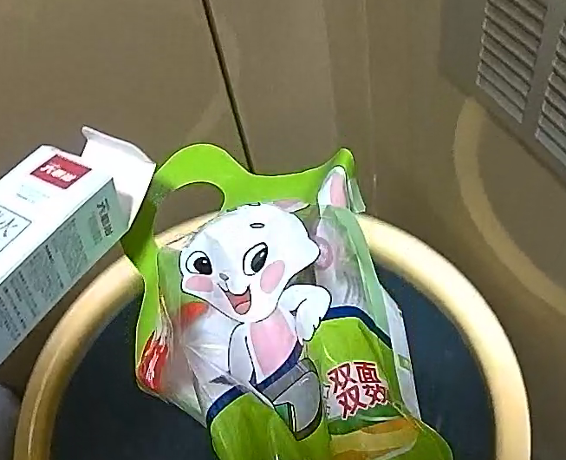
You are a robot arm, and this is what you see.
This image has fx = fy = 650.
Prompt: How much distance separates the camera from the spot at (328, 222)? In centimetres, please.
Response: 17.3cm

Prompt: What's the range from the camera to the spot at (269, 226)? In centimetres, please.
Response: 17.1cm

Prompt: Depth estimate for the spot at (257, 112), please. In centimetres, please.
Response: 39.4cm

Prompt: Figure out whether the spot at (535, 38) or the spot at (269, 402) is nearer the camera.
Response: the spot at (269, 402)

Prompt: Estimate depth: the spot at (271, 205). In centimetres, please.
Response: 17.8cm

Prompt: Any idea how far the spot at (269, 402) is from the spot at (535, 38)? In centimetres, please.
Response: 17.3cm

Prompt: Give me the range from the camera to the spot at (209, 34). In centimetres, please.
Response: 33.4cm

